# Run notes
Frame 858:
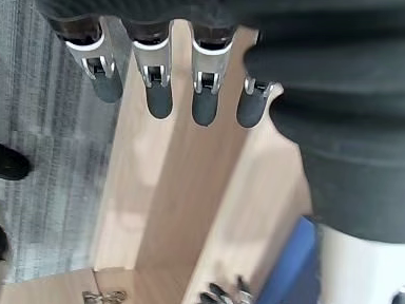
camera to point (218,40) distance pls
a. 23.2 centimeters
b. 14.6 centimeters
b
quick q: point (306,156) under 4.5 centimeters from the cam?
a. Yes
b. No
b
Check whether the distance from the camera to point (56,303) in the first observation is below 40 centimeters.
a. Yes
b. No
b
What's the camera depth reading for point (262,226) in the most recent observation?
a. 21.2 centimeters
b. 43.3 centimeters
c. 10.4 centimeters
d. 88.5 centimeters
b
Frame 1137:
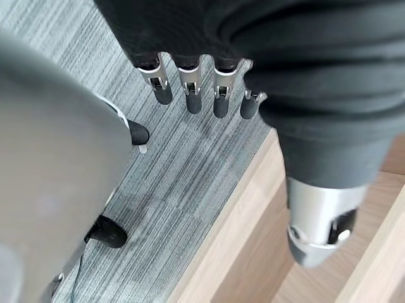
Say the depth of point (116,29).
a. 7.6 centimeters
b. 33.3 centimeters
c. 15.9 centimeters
a
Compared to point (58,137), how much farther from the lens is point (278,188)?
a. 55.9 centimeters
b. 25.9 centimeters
a
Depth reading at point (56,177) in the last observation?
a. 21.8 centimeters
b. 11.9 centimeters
b
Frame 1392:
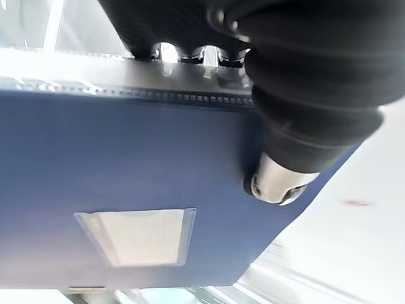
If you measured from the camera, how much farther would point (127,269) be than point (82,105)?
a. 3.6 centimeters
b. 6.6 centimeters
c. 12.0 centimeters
c
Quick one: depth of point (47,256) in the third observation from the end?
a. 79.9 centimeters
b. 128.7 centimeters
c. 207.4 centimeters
a
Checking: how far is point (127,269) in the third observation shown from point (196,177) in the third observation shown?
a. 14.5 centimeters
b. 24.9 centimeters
a
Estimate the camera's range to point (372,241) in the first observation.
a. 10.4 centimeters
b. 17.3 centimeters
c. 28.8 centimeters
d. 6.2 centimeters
d
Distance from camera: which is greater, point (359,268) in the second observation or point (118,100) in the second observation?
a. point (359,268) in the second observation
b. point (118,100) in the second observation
b
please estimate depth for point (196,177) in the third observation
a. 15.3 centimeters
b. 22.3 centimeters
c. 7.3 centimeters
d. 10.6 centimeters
d
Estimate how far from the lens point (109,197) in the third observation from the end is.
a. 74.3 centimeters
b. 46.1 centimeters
a
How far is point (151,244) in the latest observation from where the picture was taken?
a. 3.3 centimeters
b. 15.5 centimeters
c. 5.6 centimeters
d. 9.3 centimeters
b
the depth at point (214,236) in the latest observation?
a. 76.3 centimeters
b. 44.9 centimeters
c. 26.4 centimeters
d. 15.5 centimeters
d
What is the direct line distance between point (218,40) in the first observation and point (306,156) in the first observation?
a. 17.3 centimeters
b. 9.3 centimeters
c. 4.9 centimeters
b
